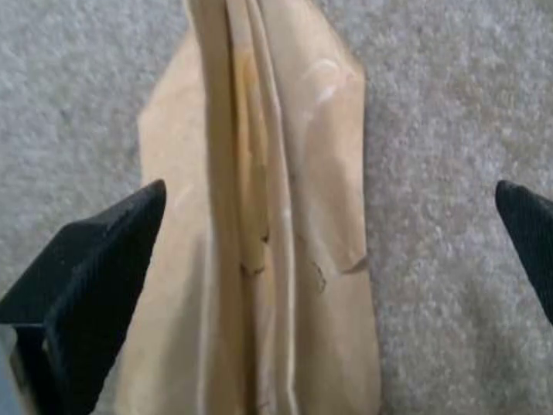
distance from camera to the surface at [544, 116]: 18 cm
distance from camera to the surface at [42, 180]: 18 cm
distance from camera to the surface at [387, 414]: 15 cm
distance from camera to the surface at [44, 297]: 8 cm
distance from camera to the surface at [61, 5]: 20 cm
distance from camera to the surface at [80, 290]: 8 cm
